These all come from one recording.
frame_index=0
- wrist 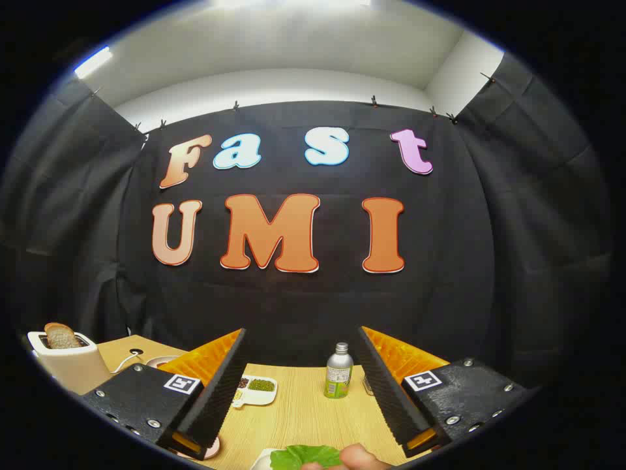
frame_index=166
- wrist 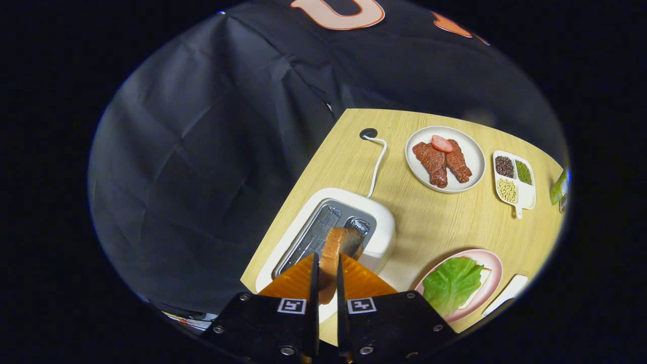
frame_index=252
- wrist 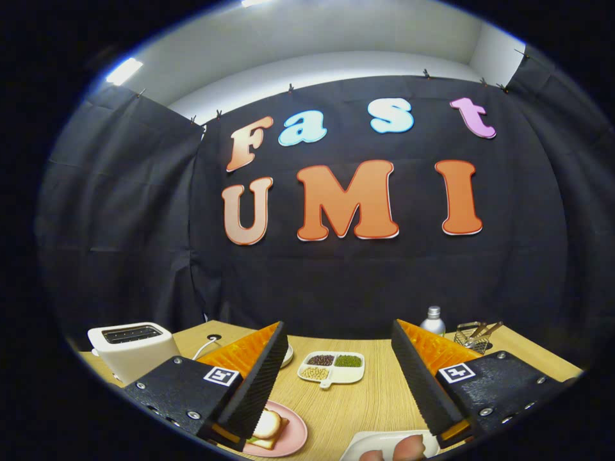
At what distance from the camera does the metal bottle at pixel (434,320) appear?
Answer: 13.1 inches
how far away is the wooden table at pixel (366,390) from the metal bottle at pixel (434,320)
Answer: 9.0 inches
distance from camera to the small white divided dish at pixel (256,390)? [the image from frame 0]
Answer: 15.2 inches
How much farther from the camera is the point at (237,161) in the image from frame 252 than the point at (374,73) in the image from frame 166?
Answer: 19.5 inches
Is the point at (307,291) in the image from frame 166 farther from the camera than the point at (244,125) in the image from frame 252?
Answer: nope
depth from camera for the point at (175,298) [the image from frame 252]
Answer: 35.9 inches
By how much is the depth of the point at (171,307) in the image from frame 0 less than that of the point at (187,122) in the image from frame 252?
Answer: 13.2 inches
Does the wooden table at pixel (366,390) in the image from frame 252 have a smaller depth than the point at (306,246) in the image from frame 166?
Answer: nope
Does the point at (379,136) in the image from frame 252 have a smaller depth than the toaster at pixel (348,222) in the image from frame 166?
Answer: nope
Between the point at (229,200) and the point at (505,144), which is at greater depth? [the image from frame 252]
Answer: the point at (229,200)
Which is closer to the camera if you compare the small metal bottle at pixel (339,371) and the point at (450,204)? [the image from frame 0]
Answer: the small metal bottle at pixel (339,371)
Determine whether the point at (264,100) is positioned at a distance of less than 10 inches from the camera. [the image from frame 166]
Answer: nope
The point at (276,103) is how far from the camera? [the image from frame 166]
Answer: 26.3 inches
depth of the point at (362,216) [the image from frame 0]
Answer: 30.2 inches
